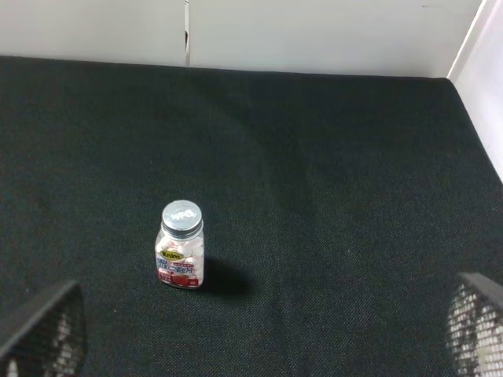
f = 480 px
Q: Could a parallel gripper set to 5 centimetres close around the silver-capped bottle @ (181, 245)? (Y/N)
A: Y
